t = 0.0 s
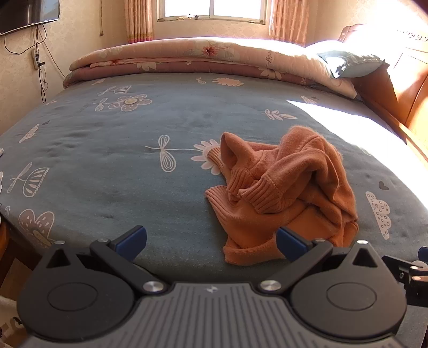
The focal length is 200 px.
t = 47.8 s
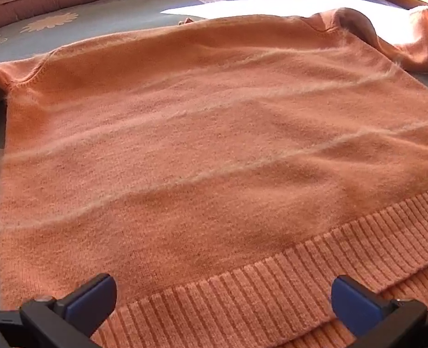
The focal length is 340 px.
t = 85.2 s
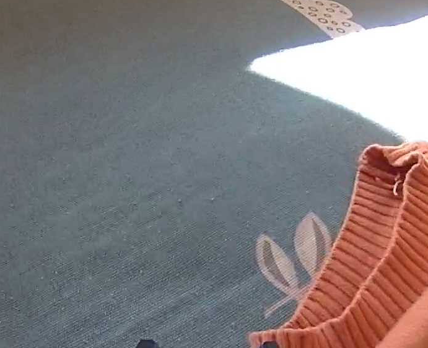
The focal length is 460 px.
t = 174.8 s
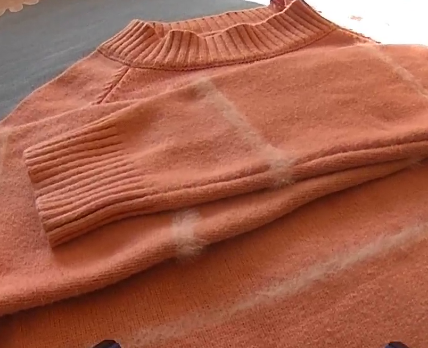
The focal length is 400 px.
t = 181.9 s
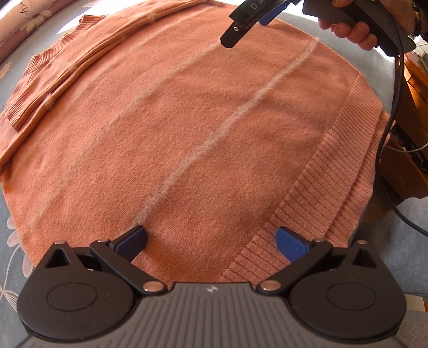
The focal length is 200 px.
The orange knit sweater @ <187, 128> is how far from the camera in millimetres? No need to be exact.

174 mm

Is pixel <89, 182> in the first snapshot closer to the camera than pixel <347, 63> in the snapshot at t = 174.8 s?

No

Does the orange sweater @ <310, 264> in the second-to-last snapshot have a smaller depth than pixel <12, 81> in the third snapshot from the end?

Yes

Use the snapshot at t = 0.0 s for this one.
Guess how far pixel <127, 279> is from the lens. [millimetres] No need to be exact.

63 mm

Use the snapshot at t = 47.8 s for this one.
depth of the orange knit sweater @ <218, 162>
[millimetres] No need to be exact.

260 mm

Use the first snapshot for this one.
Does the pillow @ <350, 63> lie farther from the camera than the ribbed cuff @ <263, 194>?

Yes

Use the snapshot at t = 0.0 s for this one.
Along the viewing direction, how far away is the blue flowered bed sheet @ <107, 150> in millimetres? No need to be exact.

446 mm

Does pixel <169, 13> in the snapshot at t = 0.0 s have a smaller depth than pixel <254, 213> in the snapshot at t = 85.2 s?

No

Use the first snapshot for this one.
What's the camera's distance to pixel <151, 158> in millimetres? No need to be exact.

427 mm

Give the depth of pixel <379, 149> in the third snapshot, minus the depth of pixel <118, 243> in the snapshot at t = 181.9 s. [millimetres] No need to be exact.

197 mm

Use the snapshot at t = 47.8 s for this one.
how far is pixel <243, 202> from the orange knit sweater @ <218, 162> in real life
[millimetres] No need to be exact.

45 mm

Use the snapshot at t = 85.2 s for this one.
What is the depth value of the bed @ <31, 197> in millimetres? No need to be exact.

264 mm

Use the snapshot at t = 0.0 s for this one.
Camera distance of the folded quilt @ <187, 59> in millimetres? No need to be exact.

977 mm

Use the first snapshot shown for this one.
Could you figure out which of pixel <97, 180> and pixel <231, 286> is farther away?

Pixel <97, 180>

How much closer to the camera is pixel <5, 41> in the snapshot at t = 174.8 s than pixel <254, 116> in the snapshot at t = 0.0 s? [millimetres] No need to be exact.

219 mm

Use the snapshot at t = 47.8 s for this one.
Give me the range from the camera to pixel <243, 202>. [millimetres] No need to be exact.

230 mm

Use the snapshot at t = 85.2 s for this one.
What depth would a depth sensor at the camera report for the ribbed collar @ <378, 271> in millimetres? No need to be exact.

244 mm

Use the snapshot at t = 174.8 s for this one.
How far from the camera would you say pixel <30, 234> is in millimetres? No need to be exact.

195 mm

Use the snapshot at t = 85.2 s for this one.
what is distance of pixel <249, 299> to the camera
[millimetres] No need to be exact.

237 mm

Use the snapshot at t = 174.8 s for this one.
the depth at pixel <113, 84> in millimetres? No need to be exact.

285 mm

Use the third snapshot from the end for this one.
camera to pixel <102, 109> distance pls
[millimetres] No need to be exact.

320 mm

